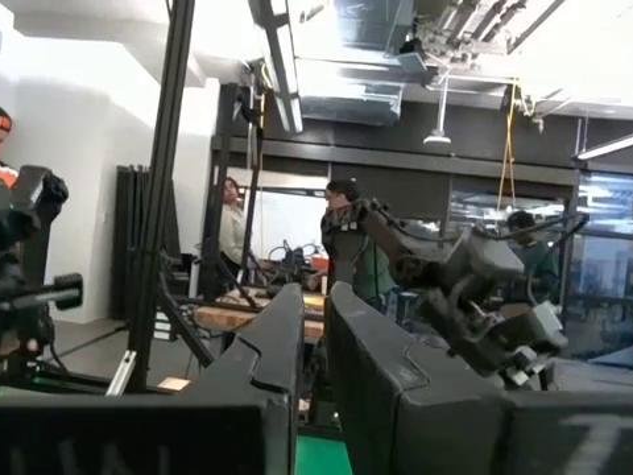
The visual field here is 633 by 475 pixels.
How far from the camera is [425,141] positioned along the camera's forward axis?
5049mm

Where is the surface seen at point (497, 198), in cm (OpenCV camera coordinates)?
(204.3, -44.2, 499.3)

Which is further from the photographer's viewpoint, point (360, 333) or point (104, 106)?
point (104, 106)

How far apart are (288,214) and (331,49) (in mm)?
1858

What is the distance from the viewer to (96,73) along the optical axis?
424.3 cm

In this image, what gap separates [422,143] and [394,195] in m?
0.694

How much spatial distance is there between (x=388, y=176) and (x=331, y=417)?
445.2cm

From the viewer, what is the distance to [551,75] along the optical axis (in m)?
4.238

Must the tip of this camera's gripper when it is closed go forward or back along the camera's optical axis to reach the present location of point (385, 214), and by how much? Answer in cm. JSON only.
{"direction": "forward", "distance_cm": 56.7}

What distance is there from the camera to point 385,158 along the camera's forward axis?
5060 millimetres

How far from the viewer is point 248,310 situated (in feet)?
6.560

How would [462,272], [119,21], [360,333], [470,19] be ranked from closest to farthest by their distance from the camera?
[360,333] < [462,272] < [470,19] < [119,21]

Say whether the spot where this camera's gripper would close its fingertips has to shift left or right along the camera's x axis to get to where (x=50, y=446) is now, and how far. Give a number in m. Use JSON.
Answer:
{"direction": "left", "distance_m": 0.024}

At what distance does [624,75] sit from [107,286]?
5.492 metres

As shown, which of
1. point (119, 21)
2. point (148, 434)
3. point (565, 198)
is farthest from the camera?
point (565, 198)

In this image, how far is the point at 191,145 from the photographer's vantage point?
458.5 centimetres

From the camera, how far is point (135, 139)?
4719 mm

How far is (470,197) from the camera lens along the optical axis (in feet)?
16.431

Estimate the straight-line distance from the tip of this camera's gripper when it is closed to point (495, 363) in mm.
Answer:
423

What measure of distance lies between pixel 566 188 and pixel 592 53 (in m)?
1.585

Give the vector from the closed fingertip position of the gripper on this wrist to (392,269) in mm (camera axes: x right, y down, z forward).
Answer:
(101, 26, 486)

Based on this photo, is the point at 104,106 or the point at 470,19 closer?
the point at 470,19

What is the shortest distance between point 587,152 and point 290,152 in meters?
3.322

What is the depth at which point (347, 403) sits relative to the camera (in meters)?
0.085

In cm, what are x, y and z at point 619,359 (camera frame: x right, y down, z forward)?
(330.8, 133.7, 491.6)

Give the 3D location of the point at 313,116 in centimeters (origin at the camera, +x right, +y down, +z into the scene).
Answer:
(-4.6, -143.0, 506.7)

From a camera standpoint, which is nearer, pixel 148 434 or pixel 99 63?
pixel 148 434
